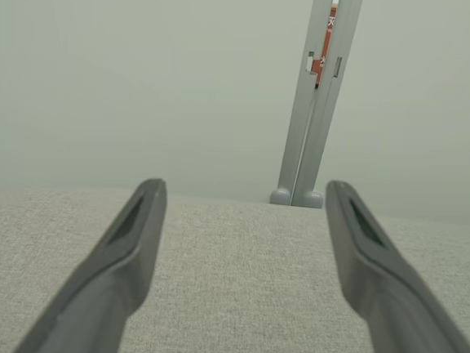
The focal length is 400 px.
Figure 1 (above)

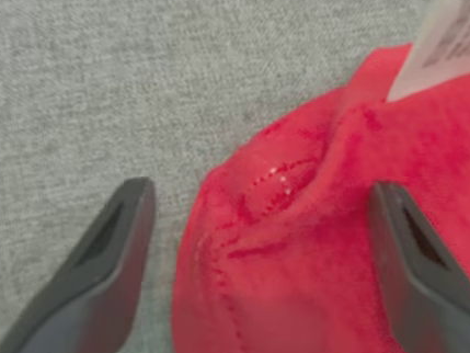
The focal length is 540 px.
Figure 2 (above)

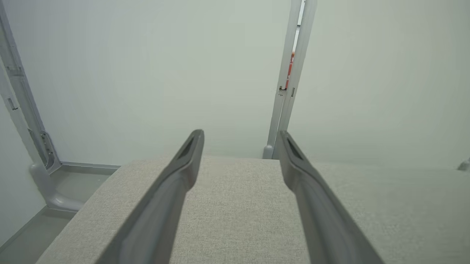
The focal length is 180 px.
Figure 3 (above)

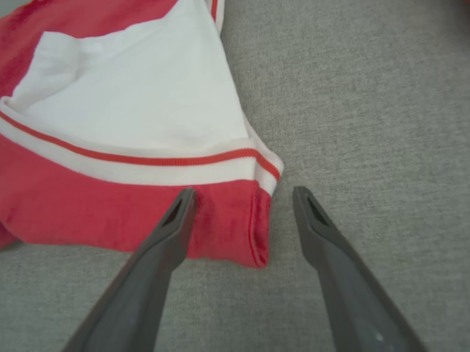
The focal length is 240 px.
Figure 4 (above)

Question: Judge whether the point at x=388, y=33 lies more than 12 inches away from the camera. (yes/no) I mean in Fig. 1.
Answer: yes

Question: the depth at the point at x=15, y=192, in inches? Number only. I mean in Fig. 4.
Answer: 4.8

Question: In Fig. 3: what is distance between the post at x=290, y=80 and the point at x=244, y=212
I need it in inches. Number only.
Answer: 20.4

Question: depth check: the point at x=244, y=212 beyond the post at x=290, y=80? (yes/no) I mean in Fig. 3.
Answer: no

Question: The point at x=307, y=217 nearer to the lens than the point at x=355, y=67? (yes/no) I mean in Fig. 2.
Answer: yes

